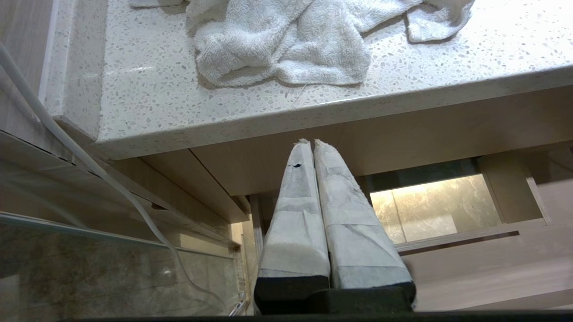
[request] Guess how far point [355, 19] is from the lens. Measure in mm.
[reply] 248 millimetres
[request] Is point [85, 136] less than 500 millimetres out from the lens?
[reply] Yes
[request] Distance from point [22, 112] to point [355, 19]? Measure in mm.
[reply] 257 millimetres
